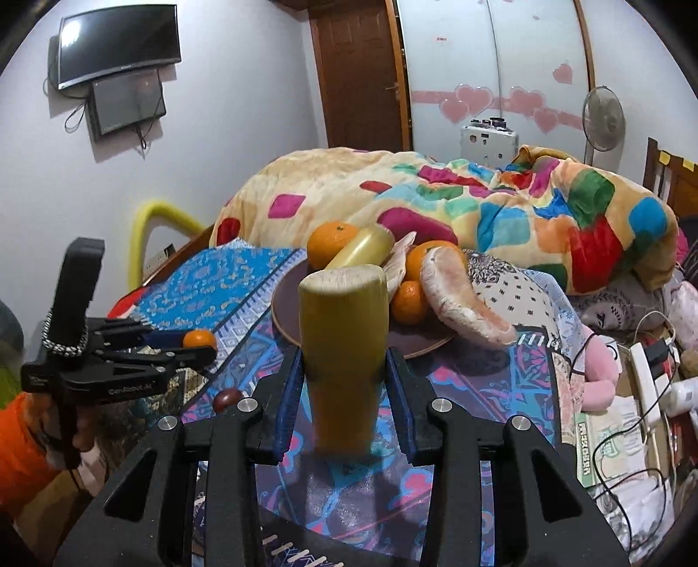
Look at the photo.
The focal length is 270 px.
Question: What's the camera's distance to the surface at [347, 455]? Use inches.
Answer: 5.8 inches

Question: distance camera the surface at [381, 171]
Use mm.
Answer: 786 millimeters

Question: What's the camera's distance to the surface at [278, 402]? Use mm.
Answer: 79 millimeters

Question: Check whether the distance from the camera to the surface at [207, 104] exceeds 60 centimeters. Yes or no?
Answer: Yes

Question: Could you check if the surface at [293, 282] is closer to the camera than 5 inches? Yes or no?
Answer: No

